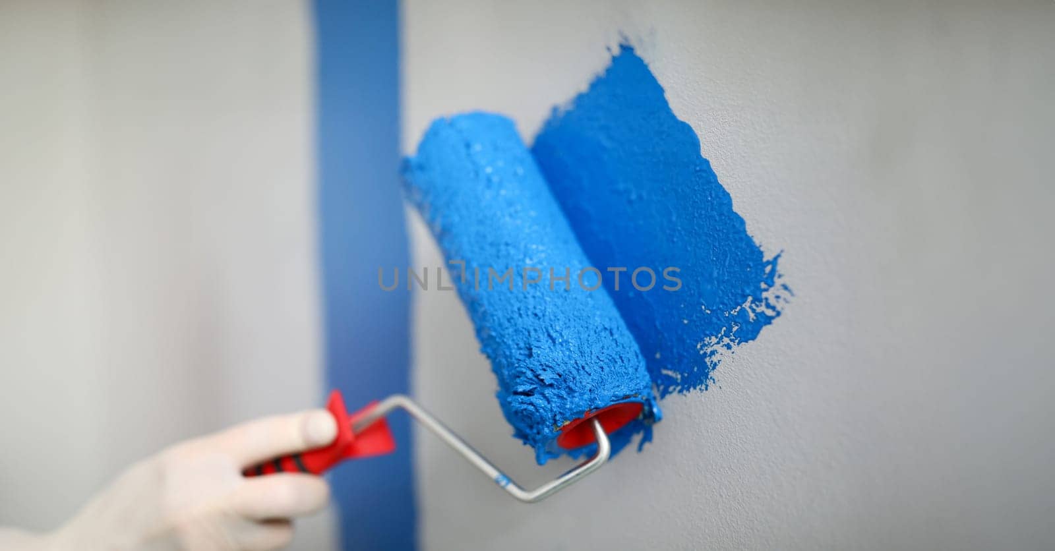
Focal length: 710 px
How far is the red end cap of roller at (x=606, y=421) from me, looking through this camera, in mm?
343

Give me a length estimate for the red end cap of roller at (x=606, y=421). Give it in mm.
46

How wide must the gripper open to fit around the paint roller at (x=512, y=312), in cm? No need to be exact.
18

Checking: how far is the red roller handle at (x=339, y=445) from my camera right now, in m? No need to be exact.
0.37

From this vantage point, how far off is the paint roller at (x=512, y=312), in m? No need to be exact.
0.32

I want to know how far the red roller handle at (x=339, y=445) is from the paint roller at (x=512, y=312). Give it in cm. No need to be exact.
13

